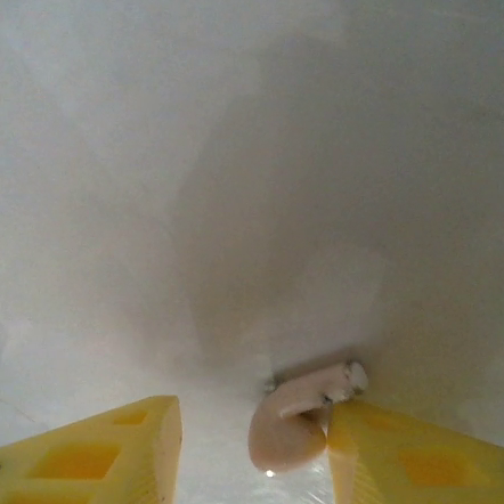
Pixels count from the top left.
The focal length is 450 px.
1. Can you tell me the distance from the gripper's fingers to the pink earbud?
about 1.1 centimetres
